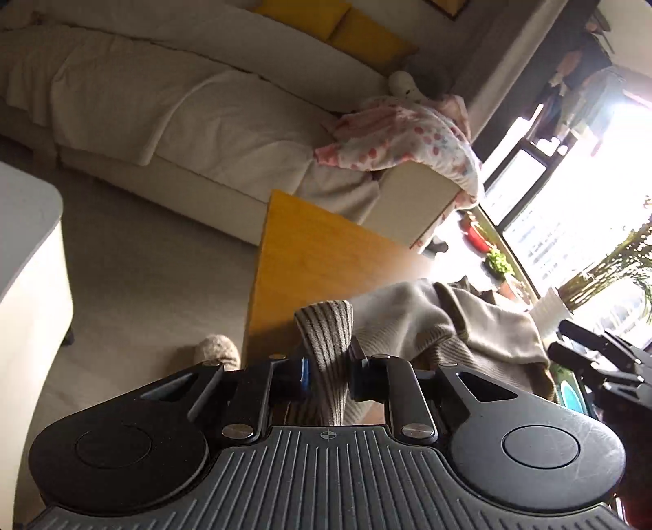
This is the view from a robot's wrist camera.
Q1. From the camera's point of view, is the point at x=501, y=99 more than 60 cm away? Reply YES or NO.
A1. YES

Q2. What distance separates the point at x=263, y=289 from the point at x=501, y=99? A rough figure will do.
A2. ~121 cm

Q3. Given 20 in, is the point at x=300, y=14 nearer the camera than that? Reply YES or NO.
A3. NO

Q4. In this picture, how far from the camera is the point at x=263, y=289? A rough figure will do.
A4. ~26 cm

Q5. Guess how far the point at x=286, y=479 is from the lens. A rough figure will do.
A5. ~5 cm

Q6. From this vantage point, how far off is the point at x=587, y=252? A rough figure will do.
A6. ~186 cm

